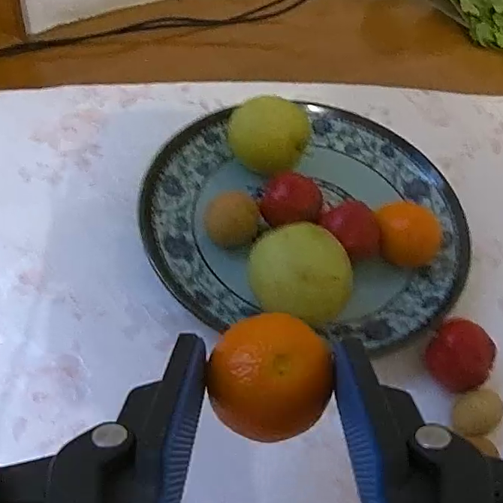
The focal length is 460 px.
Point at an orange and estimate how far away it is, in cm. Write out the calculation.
Location: (269, 375)
Edge pixels: (215, 347), (325, 406)
Size in the image = sqrt((325 - 215)**2 + (406 - 347)**2) = 125 px
True size ~ 3.2 cm
Distance = focal length * true size / size in the image = 460 * 3.2 / 125 = 11.8 cm
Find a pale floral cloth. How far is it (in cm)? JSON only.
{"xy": [15, 314], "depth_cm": 19.3}
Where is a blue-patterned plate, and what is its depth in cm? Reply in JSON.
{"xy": [353, 159], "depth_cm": 28.2}
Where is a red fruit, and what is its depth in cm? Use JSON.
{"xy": [462, 355], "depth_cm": 18.2}
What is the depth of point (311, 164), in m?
0.28
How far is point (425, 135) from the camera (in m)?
0.32
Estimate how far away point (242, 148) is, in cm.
24.3
